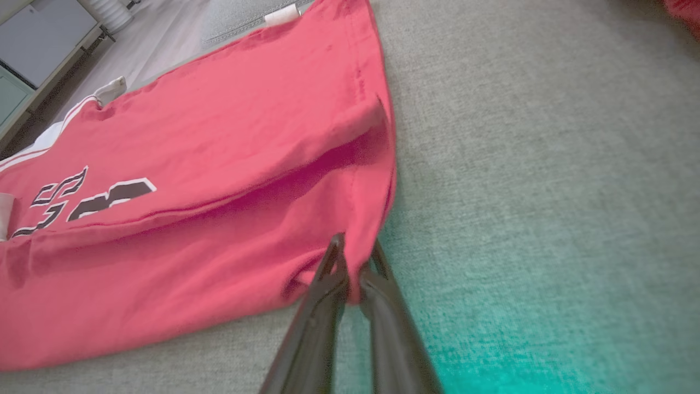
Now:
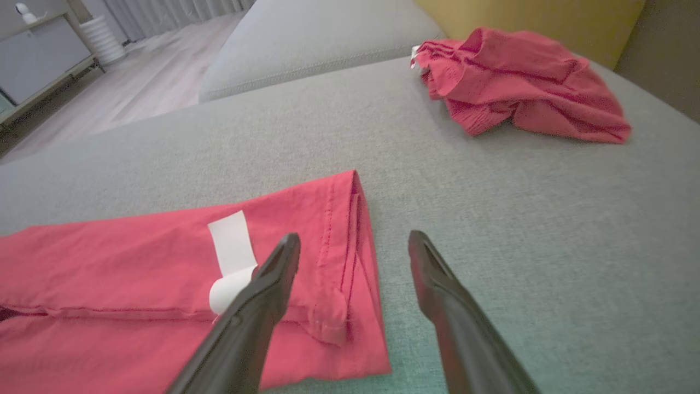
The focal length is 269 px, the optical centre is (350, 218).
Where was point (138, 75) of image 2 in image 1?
[147, 38]
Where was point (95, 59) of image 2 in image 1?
[102, 27]
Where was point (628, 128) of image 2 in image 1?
out of view
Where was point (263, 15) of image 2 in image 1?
out of view
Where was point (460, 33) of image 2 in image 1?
out of view
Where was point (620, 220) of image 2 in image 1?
out of view
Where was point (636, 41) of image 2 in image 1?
out of view
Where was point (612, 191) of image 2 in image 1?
out of view
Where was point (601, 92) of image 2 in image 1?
out of view
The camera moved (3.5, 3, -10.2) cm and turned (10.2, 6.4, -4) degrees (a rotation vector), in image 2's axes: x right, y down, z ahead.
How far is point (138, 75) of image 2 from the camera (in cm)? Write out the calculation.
Match in image 1: (147, 38)
Lens distortion: too large to triangulate
Depth by eye ~ 202.8 cm
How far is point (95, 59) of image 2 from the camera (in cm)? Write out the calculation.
Match in image 1: (102, 27)
Lens distortion: too large to triangulate
Depth by eye ~ 228.1 cm
